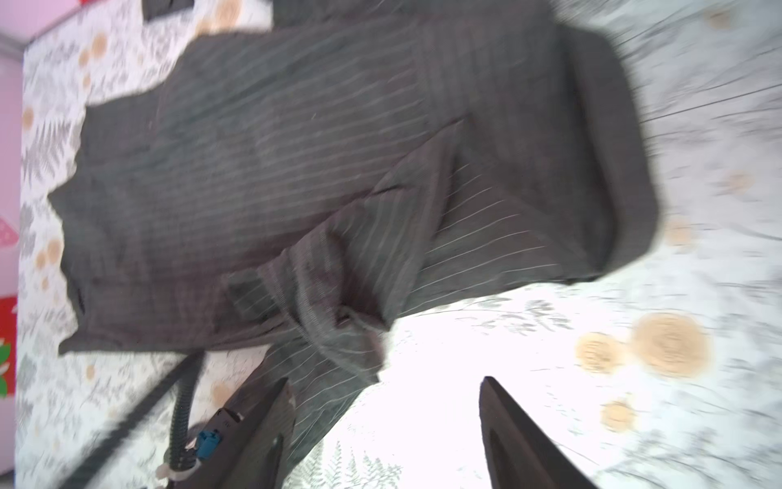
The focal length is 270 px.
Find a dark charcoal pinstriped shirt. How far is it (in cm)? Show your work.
Location: (359, 170)
Endpoints: (87, 350), (599, 36)
Apparent span = √((599 − 87)² + (350 − 36)²) = 601 px
Real span ≈ 62.8 cm
Distance = focal length × real span / apparent span = 270 × 62.8 / 601 = 28.2 cm
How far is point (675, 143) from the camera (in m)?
0.18
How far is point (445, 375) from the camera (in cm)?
22.3
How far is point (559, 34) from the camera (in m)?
0.18
